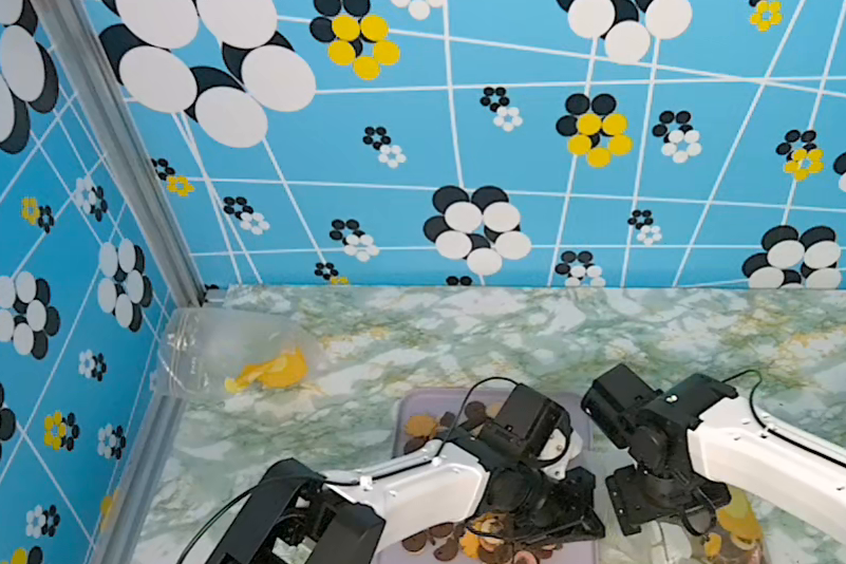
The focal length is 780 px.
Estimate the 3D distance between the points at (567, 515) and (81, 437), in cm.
62.2
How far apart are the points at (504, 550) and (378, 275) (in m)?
0.527
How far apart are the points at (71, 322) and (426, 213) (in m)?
0.495
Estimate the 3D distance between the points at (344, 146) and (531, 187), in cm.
26.9
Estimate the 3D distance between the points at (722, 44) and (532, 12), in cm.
23.9
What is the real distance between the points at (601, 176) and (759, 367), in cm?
36.1
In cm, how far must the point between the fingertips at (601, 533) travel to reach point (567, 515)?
10.5
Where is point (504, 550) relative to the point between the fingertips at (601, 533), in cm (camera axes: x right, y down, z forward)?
-11.5, 2.4, 1.8
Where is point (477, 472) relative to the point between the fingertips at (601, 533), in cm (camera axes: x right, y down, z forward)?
-13.4, -10.5, -23.6
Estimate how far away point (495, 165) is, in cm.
108.8
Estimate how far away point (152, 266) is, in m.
1.170
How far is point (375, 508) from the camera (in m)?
0.549
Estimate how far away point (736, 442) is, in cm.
61.5
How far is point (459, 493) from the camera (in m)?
0.667
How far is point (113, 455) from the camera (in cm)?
105.5
